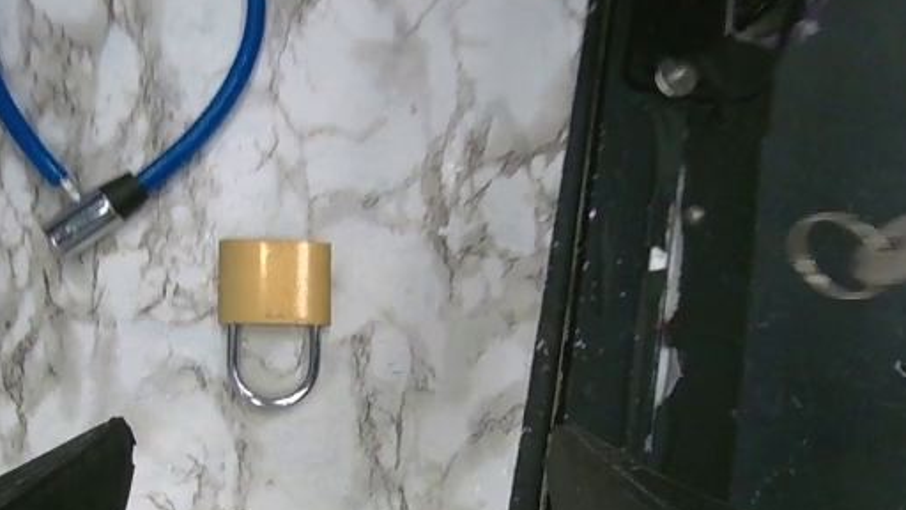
Looking at the image, is the brass padlock situated on the gripper's left or right? left
How much reach is still needed along the approach axis to get level with the brass padlock? Roughly is fine. about 21 centimeters
